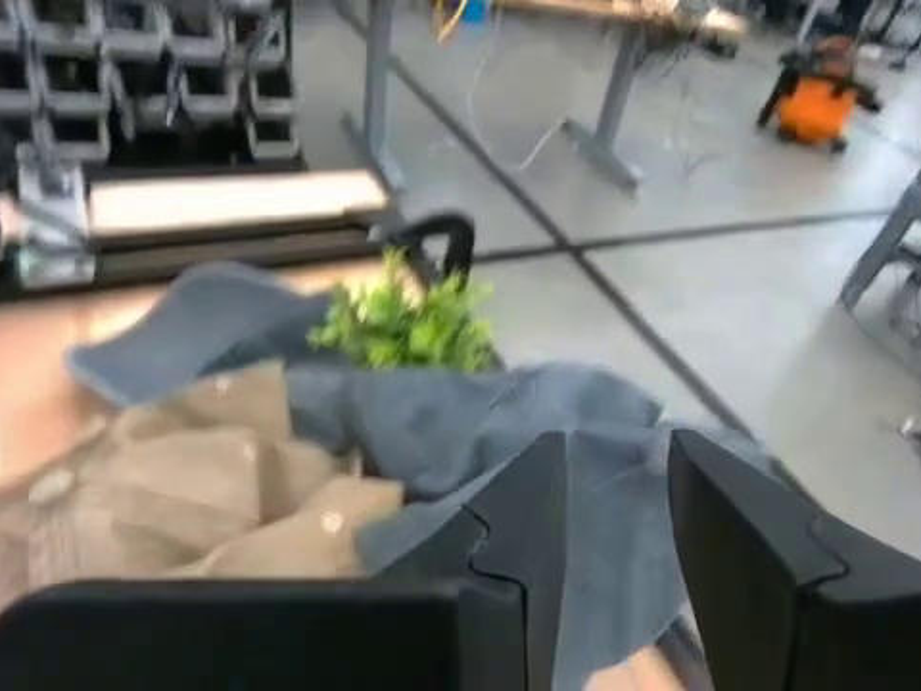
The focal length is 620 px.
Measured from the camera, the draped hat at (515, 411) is 33.5 centimeters away.
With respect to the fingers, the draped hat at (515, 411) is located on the left.
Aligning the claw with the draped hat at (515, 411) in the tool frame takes 3.2 centimeters to the left and 9.4 centimeters down.
